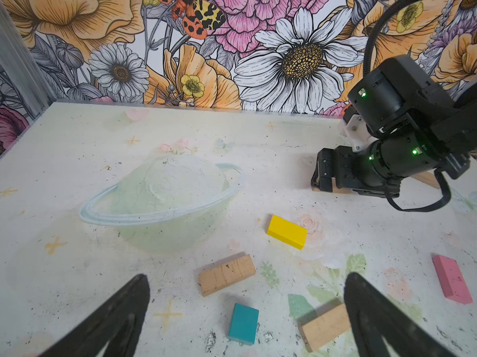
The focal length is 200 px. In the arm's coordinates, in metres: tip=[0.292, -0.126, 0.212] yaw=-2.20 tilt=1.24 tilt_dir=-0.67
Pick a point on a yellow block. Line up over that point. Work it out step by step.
Yellow block: at (286, 231)
Going straight down, the gripper lands at: (222, 345)
Error right in the picture: about 0.090 m
Error up in the picture: about 0.133 m
Picture right, in the arm's axes = (cos(yaw), sin(yaw)) = (cos(-2.20), sin(-2.20)) = (-0.589, -0.808)
Picture up, in the arm's axes = (-sin(yaw), cos(yaw)) = (0.808, -0.589)
Move = error right * picture right + error up * picture up = 0.090 * (-0.589, -0.808) + 0.133 * (0.808, -0.589) = (0.054, -0.151) m
Goal = tip + move = (0.292, -0.126) + (0.054, -0.151) = (0.346, -0.277) m
Length of the move = sqrt(0.054^2 + (-0.151)^2) = 0.160 m
Already lined up (within 0.02 m)? 0.160 >= 0.02, so no
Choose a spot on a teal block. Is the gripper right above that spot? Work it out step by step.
Teal block: at (244, 319)
Going straight down, the gripper lands at: (222, 345)
Error right in the picture: about 0.021 m
Error up in the picture: about 0.019 m
Picture right, in the arm's axes = (cos(yaw), sin(yaw)) = (cos(-2.20), sin(-2.20)) = (-0.589, -0.808)
Picture up, in the arm's axes = (-sin(yaw), cos(yaw)) = (0.808, -0.589)
Move = error right * picture right + error up * picture up = 0.021 * (-0.589, -0.808) + 0.019 * (0.808, -0.589) = (0.003, -0.028) m
Goal = tip + move = (0.292, -0.126) + (0.003, -0.028) = (0.295, -0.154) m
Length of the move = sqrt(0.003^2 + (-0.028)^2) = 0.028 m
Lined up (within 0.02 m)? 0.028 >= 0.02, so no
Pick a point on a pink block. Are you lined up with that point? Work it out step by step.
Pink block: at (453, 283)
Going straight down, the gripper lands at: (222, 345)
Error right in the picture: about 0.344 m
Error up in the picture: about 0.070 m
Picture right, in the arm's axes = (cos(yaw), sin(yaw)) = (cos(-2.20), sin(-2.20)) = (-0.589, -0.808)
Picture up, in the arm's axes = (-sin(yaw), cos(yaw)) = (0.808, -0.589)
Move = error right * picture right + error up * picture up = 0.344 * (-0.589, -0.808) + 0.070 * (0.808, -0.589) = (-0.146, -0.319) m
Goal = tip + move = (0.292, -0.126) + (-0.146, -0.319) = (0.146, -0.445) m
Length of the move = sqrt((-0.146)^2 + (-0.319)^2) = 0.351 m
Lined up (within 0.02 m)? 0.351 >= 0.02, so no
